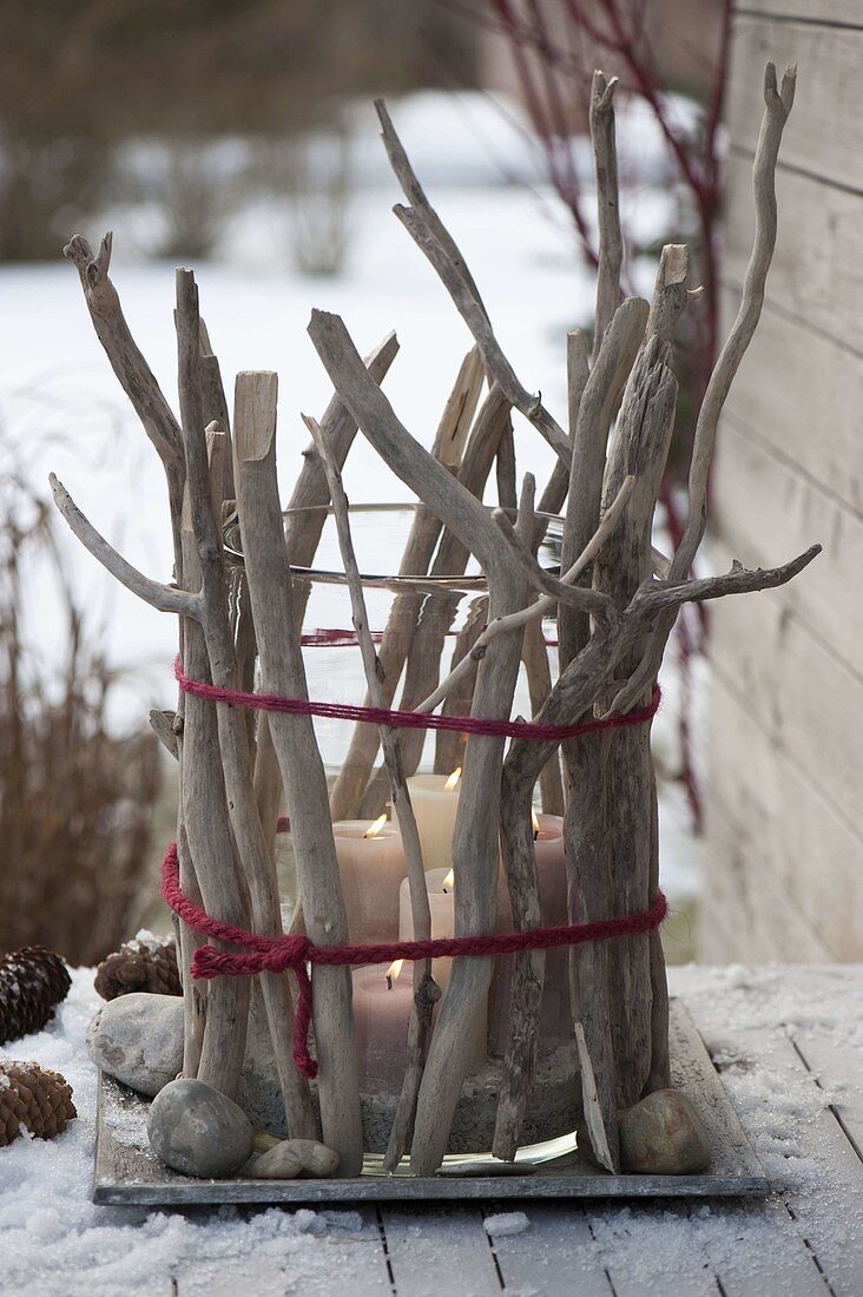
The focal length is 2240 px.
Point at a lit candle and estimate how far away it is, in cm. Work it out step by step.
Position in the image: (552, 959)
Edge pixels: (500, 1052), (549, 816)
Size in the image = sqrt((549 - 500)**2 + (1052 - 816)**2) = 241 px
True size ~ 16.0 cm
Distance = focal length * true size / size in the image = 2240 * 16.0 / 241 = 148.7 cm
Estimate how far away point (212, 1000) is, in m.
1.46
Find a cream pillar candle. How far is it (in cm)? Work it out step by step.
Position in the image: (442, 929)
Edge pixels: (427, 871), (481, 1066)
Size in the image = sqrt((481 - 427)**2 + (1066 - 871)**2) = 202 px
True size ~ 13.3 cm
Distance = focal length * true size / size in the image = 2240 * 13.3 / 202 = 147.5 cm
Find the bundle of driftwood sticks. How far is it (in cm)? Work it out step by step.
Position in the image: (481, 672)
Edge pixels: (388, 1163), (598, 73)
Size in the image = sqrt((598 - 388)**2 + (1163 - 73)**2) = 1110 px
True size ~ 71.2 cm
Distance = focal length * true size / size in the image = 2240 * 71.2 / 1110 = 143.7 cm
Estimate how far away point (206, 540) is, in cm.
141.4
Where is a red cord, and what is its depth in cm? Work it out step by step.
Position in the image: (412, 716)
Edge pixels: (182, 689), (653, 716)
Size in the image = sqrt((653 - 182)**2 + (716 - 689)**2) = 472 px
True size ~ 29.6 cm
Distance = focal length * true size / size in the image = 2240 * 29.6 / 472 = 140.5 cm
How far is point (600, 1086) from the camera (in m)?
1.46
